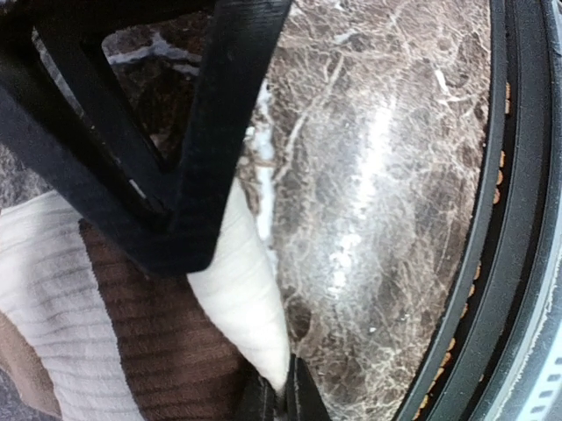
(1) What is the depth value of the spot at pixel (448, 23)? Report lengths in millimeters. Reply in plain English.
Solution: Estimated at 101mm.
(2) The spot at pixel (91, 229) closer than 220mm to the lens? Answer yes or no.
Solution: yes
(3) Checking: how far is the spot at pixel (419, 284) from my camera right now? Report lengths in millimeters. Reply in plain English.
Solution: Somewhere near 101mm.
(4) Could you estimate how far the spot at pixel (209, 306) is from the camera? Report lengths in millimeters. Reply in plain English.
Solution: Estimated at 88mm.
